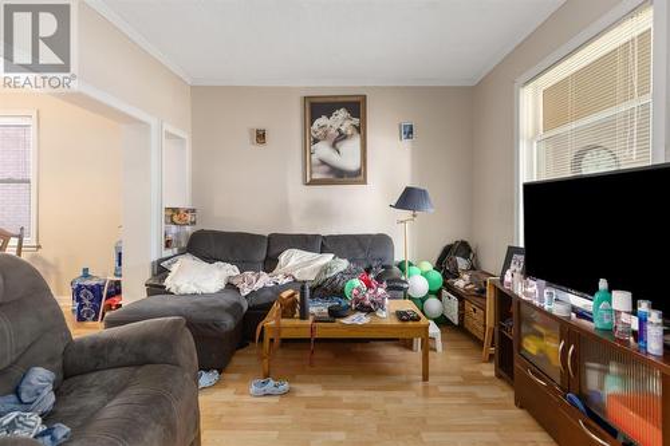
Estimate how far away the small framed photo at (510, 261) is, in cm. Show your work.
Edge pixels: (511, 245), (502, 279)
Real size ≈ 25.3 cm
Size in pixels = √((511 − 502)² + (279 − 245)²) = 35 px
Focal length ≈ 360 px
Distance = focal length × real size / size in pixels = 360 × 25.3 / 35 = 260.2 cm
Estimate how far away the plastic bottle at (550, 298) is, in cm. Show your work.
Edge pixels: (549, 287), (549, 311)
Real size ≈ 12.4 cm
Size in pixels = 311 − 287 = 24 px
Distance = focal length × real size / size in pixels = 360 × 12.4 / 24 = 186.0 cm
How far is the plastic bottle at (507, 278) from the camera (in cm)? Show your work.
Edge pixels: (509, 269), (506, 288)
Real size ≈ 13.1 cm
Size in pixels = √((509 − 506)² + (288 − 269)²) = 19 px
Distance = focal length × real size / size in pixels = 360 × 13.1 / 19 = 248.2 cm
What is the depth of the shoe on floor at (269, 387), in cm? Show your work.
Edge pixels: (249, 388), (290, 385)
Real size ≈ 26.7 cm
Size in pixels = √((290 − 249)² + (388 − 385)²) = 41 px
Distance = focal length × real size / size in pixels = 360 × 26.7 / 41 = 234.4 cm
